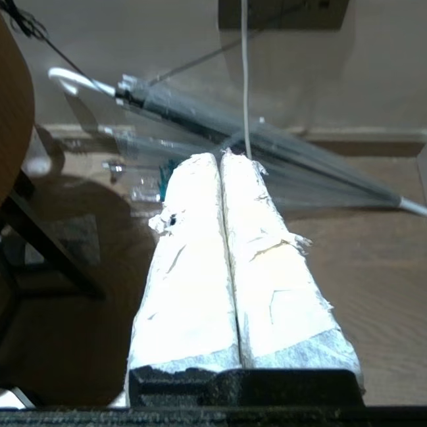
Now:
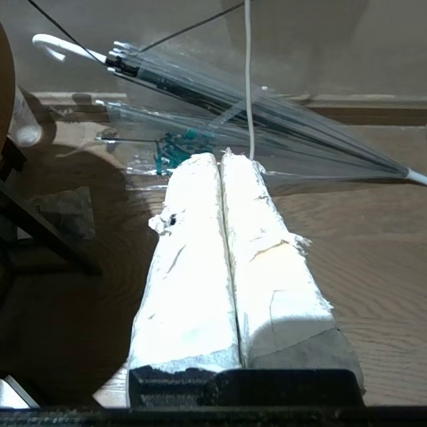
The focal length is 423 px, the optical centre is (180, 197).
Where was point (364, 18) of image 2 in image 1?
[352, 56]
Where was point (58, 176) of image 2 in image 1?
[65, 204]
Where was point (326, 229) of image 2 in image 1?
[323, 255]
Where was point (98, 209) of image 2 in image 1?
[103, 236]
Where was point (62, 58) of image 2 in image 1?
[75, 91]
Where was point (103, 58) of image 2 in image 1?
[112, 91]
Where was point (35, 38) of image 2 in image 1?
[51, 72]
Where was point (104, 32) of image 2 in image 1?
[112, 68]
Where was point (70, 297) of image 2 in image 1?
[74, 320]
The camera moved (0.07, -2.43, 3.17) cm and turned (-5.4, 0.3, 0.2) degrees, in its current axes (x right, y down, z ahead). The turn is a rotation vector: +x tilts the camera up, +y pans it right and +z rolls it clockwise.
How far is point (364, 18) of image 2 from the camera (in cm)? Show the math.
In image 1: (352, 56)
Lens distortion: small
Without the rotation = (352, 56) rotated by (5.4, -0.3, -0.2) degrees = (355, 10)
Disparity in x = 355 − 364 = -9 px, too small to triangulate
Estimated depth ≈ 59.2 cm
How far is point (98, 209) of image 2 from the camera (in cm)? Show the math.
In image 1: (103, 236)
Lens distortion: small
Without the rotation = (103, 236) rotated by (5.4, -0.3, -0.2) degrees = (101, 196)
Disparity in y = 196 − 209 = -13 px
Pixels from centre = 196 − 197 = -1 px
Depth = (focal length × move down − pixels from centre × move ahead) / disparity = (423 × (-2.43) − (-1) × 3.17) / (-13) = (-1027.89 − (-3.17)) / (-13) = -1024.72 / (-13) = 78.8 cm
